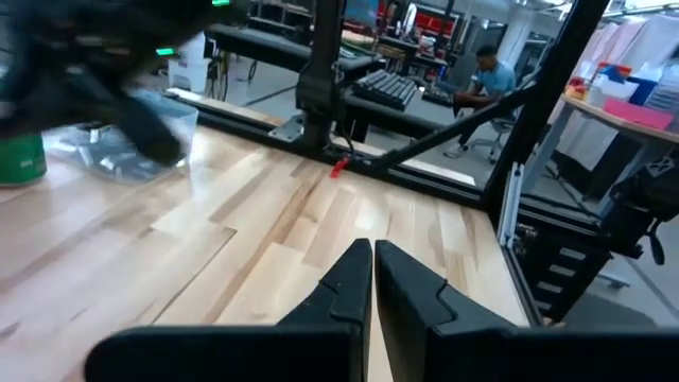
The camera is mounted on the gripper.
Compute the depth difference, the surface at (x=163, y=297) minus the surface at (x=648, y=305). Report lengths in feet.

about -5.8ft

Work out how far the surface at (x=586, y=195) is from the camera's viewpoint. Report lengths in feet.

about 10.1ft

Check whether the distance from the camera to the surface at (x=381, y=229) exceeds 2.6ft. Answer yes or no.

no

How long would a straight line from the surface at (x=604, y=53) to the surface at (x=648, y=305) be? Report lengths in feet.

about 9.2ft

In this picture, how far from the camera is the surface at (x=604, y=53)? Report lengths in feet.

about 11.8ft

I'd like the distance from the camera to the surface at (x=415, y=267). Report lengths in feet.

about 0.3ft

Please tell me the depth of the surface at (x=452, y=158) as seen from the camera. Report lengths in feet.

about 11.2ft

